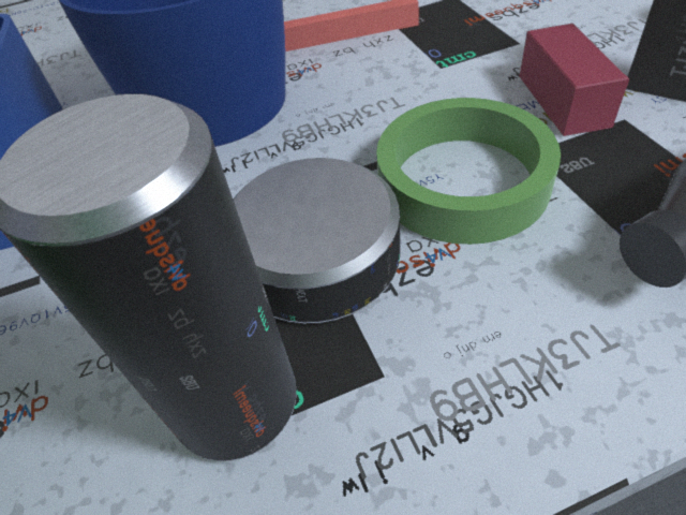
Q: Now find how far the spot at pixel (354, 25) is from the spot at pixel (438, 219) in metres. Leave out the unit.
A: 0.23
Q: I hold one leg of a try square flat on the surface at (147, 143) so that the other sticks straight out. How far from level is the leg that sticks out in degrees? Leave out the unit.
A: 90
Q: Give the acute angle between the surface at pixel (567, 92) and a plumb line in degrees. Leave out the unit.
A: 0
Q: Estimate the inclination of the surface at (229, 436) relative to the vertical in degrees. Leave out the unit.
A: 0
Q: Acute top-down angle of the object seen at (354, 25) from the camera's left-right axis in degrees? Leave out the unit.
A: 12
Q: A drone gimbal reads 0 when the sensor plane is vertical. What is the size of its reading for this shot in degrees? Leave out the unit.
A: 49
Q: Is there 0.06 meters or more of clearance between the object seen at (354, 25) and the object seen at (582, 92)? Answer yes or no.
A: yes
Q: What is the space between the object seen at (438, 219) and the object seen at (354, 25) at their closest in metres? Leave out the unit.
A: 0.14
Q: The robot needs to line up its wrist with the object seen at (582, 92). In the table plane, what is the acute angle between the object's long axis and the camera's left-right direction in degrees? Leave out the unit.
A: 81
